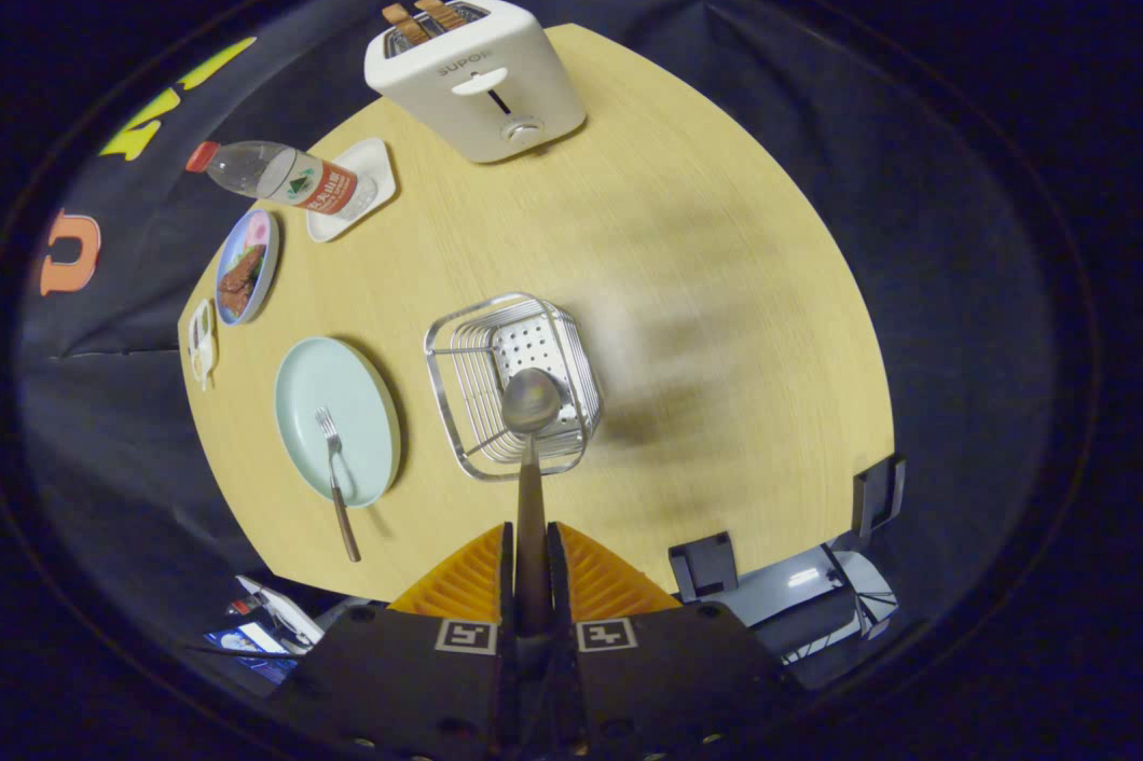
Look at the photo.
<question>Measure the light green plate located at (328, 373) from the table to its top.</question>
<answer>Approximately 1.8 centimeters.</answer>
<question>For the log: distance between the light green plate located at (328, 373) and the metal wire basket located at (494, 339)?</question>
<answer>Approximately 19.8 centimeters.</answer>
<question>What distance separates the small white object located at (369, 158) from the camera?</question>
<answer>Approximately 29.5 centimeters.</answer>
